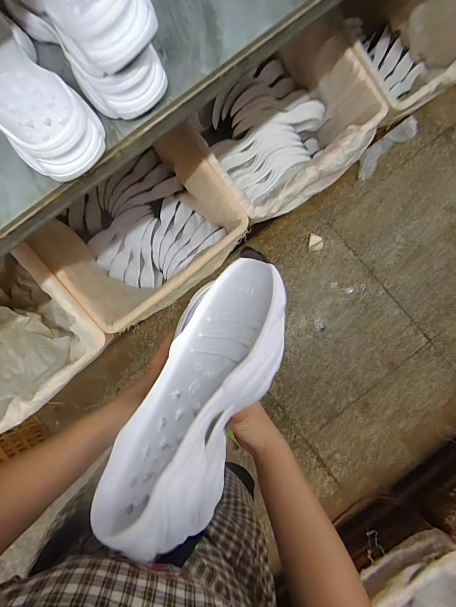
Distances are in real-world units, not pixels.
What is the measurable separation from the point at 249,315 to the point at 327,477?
1.158 metres

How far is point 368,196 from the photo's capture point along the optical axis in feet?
4.248

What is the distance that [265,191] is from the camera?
0.973 meters

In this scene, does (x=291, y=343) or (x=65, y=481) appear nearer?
(x=65, y=481)

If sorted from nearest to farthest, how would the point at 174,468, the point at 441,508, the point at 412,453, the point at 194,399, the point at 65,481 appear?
the point at 174,468
the point at 194,399
the point at 65,481
the point at 441,508
the point at 412,453

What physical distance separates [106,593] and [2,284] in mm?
1125

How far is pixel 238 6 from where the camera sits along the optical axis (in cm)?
38.6

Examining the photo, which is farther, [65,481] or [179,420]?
[65,481]

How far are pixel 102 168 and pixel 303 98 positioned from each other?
0.857 metres

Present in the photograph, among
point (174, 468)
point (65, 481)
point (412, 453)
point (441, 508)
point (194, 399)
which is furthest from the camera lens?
point (412, 453)

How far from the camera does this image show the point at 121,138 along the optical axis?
37.4 centimetres

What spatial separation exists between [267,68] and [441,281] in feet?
3.294

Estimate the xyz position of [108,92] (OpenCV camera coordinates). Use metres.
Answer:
(-0.128, -0.225, 0.339)

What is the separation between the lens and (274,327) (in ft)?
0.886

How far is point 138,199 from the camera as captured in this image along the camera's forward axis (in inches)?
41.95

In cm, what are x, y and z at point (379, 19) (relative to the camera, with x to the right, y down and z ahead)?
(50.6, -95.2, 106.6)

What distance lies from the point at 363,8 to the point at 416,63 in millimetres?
255

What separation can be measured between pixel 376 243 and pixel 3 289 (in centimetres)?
138.7

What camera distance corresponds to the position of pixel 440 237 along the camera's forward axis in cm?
127.8

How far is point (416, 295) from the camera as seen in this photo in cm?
125.1

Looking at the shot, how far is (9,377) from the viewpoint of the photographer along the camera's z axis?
0.943m

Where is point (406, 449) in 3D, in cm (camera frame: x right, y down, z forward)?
(66.3, 54.4, 118.5)
